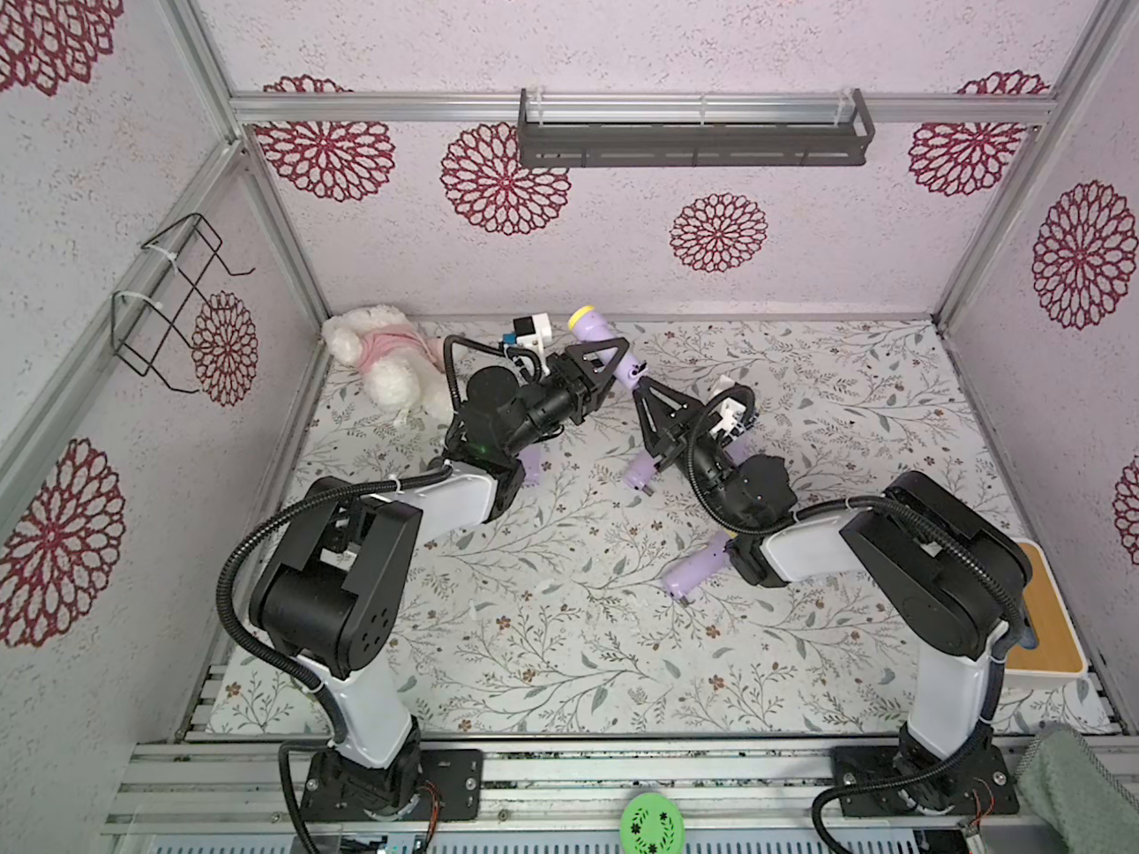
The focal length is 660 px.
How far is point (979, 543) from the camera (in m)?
0.54
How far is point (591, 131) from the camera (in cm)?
94.8
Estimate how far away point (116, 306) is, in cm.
72.8
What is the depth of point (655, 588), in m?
0.91
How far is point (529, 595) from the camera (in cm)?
90.1
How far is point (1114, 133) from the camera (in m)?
0.87
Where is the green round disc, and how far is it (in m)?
(651, 822), 0.692 m
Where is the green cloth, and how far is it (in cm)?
(1090, 812), 71.3 cm
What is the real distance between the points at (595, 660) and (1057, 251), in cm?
89.6
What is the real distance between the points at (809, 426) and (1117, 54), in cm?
64.6
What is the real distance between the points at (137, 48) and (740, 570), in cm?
93.8
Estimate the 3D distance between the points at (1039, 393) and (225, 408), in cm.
124.0
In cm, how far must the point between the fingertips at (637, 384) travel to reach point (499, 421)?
19.8
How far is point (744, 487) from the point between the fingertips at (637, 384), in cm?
19.8
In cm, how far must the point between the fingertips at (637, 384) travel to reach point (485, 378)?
20.3
